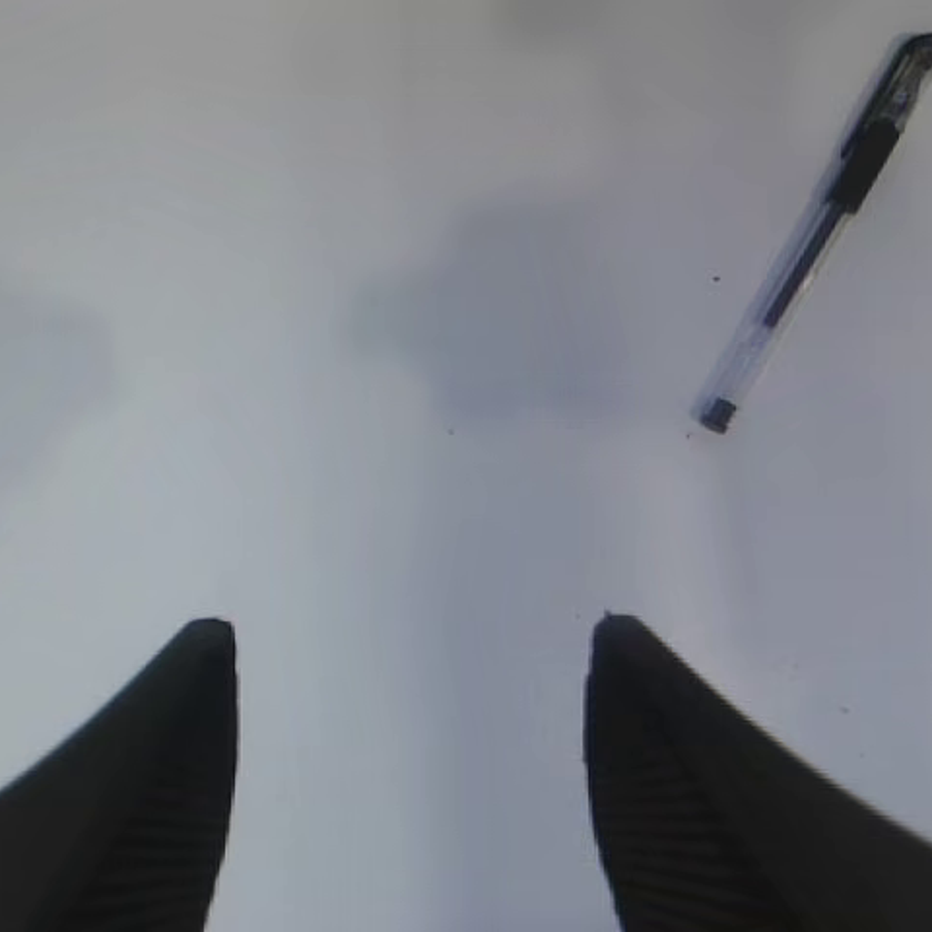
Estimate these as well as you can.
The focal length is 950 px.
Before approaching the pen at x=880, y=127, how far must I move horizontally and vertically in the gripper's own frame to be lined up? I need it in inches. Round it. Right: 6in, up: 2in.
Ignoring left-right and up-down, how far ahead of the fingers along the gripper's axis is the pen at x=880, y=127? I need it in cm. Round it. 22cm.
